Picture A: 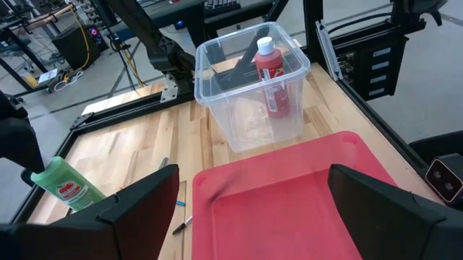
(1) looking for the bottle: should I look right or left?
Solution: left
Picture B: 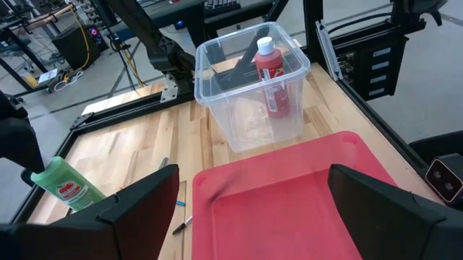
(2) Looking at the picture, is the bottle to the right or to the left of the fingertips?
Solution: left
